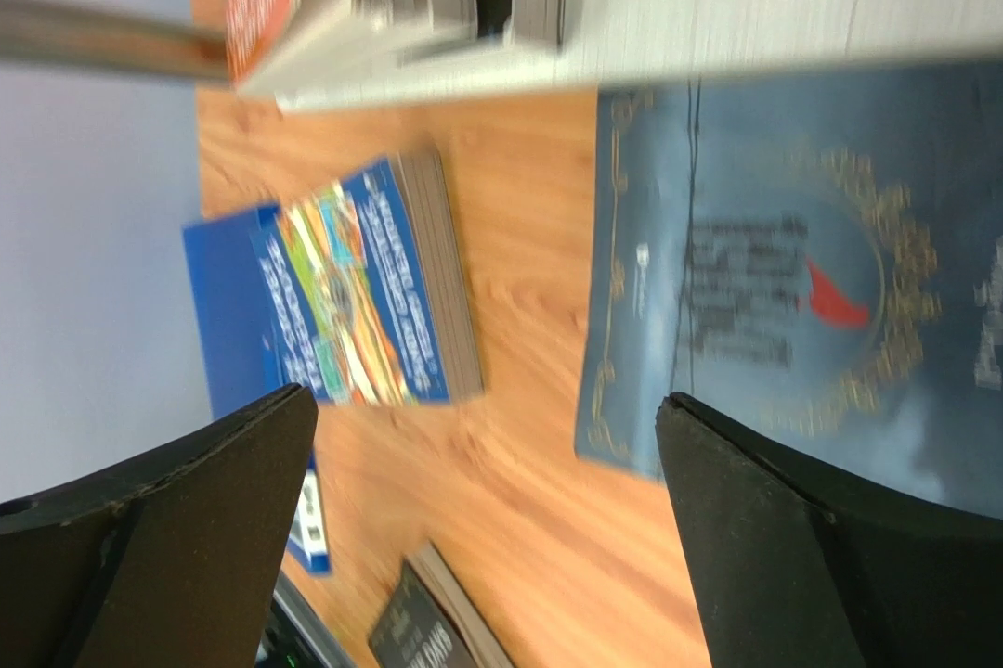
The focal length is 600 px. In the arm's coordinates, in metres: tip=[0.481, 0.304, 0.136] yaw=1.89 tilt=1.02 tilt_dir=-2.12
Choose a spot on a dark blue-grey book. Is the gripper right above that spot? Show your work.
Dark blue-grey book: at (840, 224)
Where the gripper would land: (671, 348)
Offset right in the picture ≈ 0.050 m
Offset up in the picture ≈ 0.043 m
Picture right, in the arm's axes = (cos(yaw), sin(yaw)) = (cos(1.89), sin(1.89)) = (-0.314, 0.949)
Picture up, in the arm's axes = (-sin(yaw), cos(yaw)) = (-0.949, -0.314)
Move = offset right * picture right + offset up * picture up = 0.050 * (-0.314, 0.949) + 0.043 * (-0.949, -0.314) = (-0.057, 0.034) m
Goal = tip + move = (0.481, 0.304) + (-0.057, 0.034) = (0.424, 0.338) m
Distance to move = sqrt((-0.057)^2 + 0.034^2) = 0.066 m
Lined up (within 0.02 m)? 0.066 >= 0.02, so no
